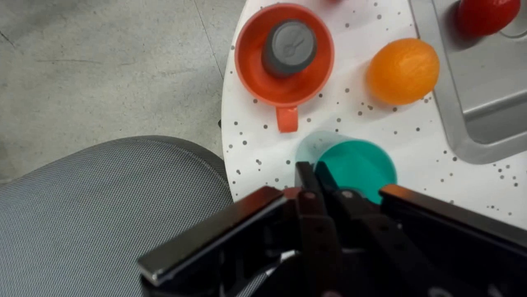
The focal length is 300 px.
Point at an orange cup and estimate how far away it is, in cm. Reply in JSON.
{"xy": [286, 92], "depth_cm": 20.7}
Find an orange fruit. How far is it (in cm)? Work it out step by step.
Position in the image: (403, 69)
Endpoints: (388, 43), (416, 99)
Apparent size = √((416 - 388)² + (99 - 43)²) = 63 px
Actual size ≈ 3.9 cm
Distance = focal length · actual size / apparent size = 300 · 3.9 / 63 = 18.6 cm
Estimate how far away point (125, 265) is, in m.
0.333
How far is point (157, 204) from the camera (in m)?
0.324
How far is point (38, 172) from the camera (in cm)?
34.5
